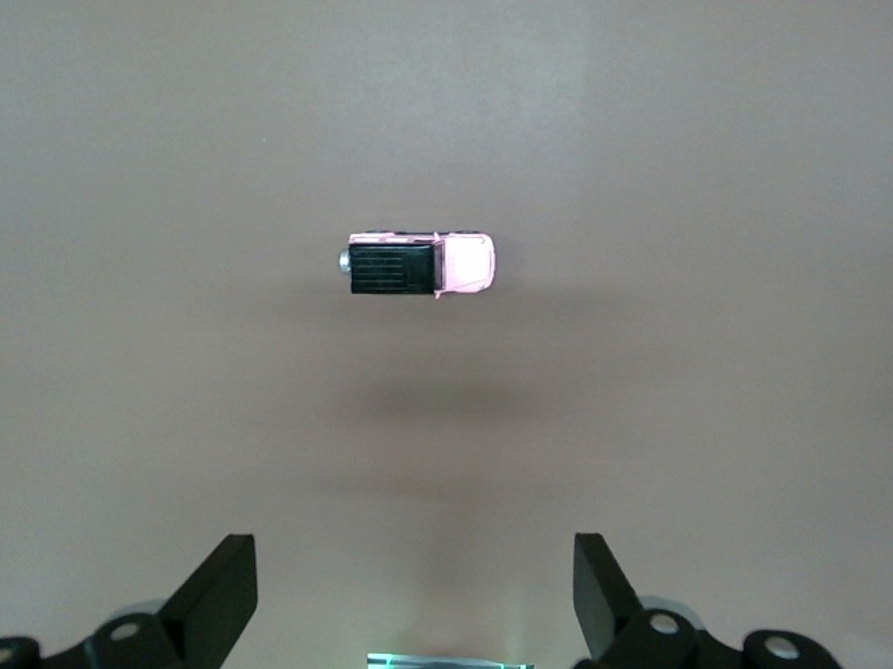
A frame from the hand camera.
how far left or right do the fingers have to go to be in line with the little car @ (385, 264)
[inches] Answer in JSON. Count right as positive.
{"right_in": -1.7}
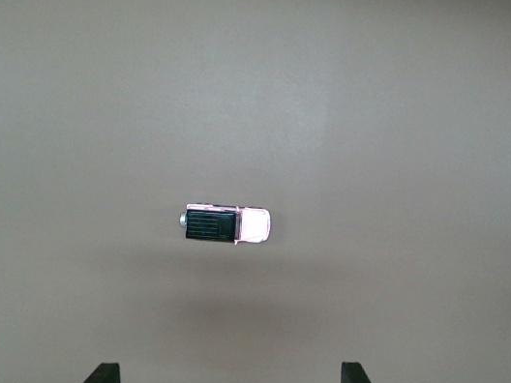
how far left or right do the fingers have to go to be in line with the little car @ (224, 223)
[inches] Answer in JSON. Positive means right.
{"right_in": -1.4}
